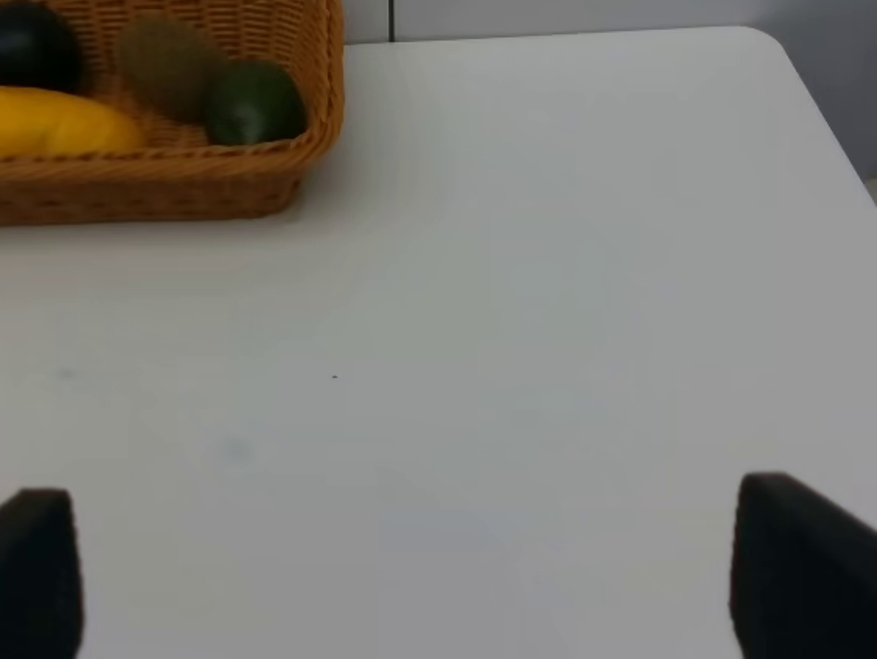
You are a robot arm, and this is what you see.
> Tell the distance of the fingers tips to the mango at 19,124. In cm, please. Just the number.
42.9
